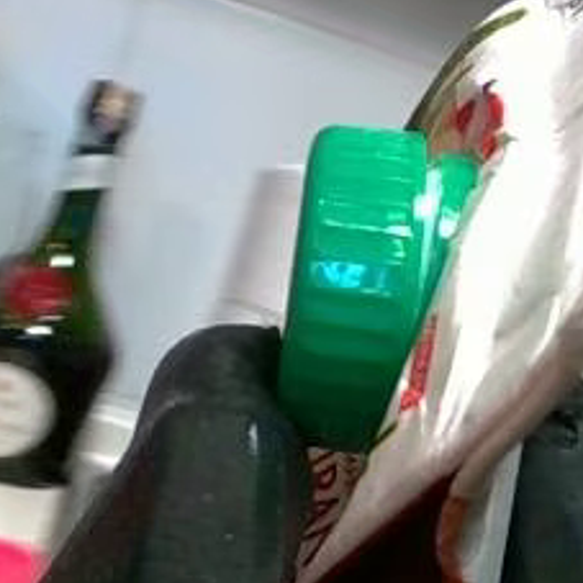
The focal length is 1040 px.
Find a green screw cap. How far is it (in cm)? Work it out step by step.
Pixel: (376, 209)
Opposite edges: (298, 424), (404, 132)
Size in the image = sqrt((404 - 298)^2 + (424 - 132)^2) = 311 px
True size: about 2.6 cm
Depth = focal length * true size / size in the image = 1040 * 2.6 / 311 = 8.7 cm
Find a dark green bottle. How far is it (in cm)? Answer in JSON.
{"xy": [34, 353], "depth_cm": 55.2}
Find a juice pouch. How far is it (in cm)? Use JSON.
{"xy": [566, 93], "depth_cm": 7.9}
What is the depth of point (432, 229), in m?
0.078
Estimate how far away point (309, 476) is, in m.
0.078
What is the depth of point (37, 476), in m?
0.562
